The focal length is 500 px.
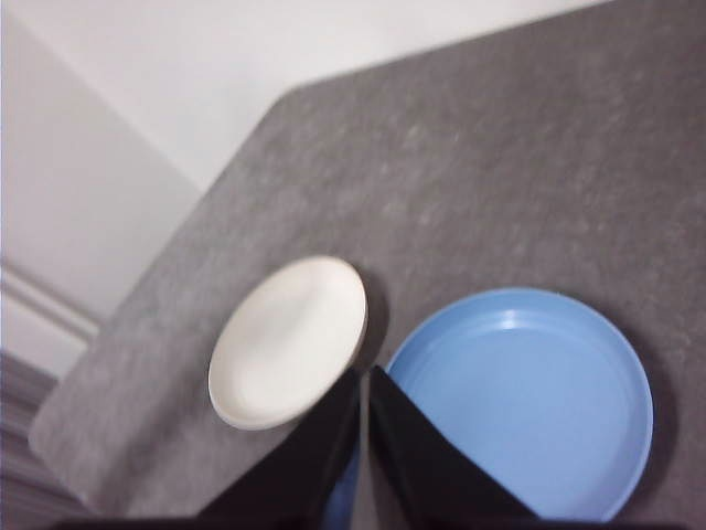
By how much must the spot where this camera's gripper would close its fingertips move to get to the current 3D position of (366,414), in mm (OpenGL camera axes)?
(3, -101, -306)

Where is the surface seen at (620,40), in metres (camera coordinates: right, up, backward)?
(0.288, 0.249, -0.556)

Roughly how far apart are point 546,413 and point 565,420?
0.013 metres

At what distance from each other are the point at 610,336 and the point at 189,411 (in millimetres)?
445

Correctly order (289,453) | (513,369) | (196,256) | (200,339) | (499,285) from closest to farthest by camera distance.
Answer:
(289,453) < (513,369) < (499,285) < (200,339) < (196,256)

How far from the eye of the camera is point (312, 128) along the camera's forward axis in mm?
841

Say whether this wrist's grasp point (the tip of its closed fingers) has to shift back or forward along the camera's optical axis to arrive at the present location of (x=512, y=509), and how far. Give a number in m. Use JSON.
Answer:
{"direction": "back", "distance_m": 0.056}

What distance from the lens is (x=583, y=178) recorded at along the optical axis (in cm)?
46.7

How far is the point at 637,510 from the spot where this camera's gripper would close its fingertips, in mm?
267

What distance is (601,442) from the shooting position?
1.067ft

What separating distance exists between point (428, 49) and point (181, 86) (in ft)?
1.752

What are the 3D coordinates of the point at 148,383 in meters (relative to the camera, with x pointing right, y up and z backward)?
(-0.274, -0.154, -0.641)

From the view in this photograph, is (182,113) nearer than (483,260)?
No

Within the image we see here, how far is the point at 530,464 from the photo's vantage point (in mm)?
339

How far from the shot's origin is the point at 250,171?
0.868m

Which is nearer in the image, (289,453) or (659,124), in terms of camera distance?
(289,453)

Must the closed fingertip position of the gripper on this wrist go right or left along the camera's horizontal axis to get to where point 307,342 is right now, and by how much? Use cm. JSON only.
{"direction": "left", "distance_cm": 5.9}

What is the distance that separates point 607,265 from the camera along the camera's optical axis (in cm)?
40.1

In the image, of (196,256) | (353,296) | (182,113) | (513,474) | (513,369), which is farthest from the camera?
(182,113)

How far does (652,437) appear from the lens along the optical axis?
1.038ft

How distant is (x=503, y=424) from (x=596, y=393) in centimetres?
6.7

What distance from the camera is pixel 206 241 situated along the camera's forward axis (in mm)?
794

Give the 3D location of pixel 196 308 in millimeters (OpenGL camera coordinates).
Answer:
(-228, -62, -690)

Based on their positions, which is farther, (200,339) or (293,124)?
(293,124)

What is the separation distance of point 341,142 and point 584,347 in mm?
500

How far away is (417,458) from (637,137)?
0.478m

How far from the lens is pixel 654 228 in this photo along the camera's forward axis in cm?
39.9
